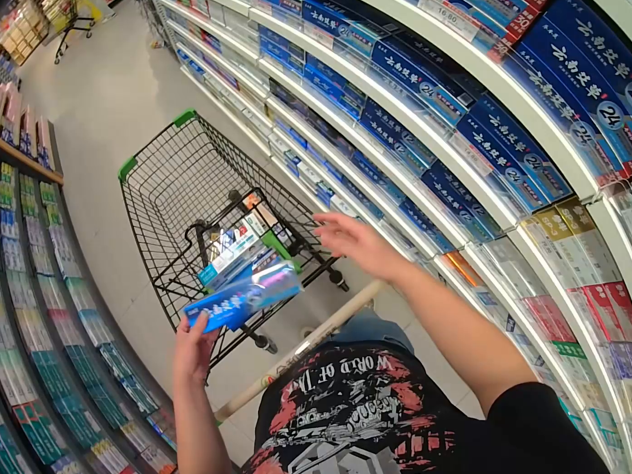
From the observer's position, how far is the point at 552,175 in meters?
0.327

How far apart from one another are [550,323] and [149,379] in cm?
182.2

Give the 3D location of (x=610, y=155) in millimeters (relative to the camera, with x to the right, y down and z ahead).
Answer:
(381, -125, 201)

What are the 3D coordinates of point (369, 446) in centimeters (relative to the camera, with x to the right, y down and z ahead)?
(4.9, 21.8, 23.0)

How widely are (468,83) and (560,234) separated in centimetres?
33.7

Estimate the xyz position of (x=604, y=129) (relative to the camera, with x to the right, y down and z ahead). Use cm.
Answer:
(35.8, -15.5, 19.1)

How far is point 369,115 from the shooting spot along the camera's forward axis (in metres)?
0.652

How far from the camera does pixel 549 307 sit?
0.516 m

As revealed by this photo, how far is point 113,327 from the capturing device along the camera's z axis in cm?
124.9

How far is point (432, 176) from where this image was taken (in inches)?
24.66

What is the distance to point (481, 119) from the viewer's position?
384mm

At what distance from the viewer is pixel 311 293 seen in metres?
1.300

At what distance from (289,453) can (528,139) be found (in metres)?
0.537

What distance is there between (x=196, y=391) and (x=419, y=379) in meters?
0.376

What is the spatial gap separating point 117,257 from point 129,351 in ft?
1.807

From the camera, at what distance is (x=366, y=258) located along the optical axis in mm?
385

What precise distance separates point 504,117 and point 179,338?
67.3 cm

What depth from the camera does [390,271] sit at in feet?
1.255
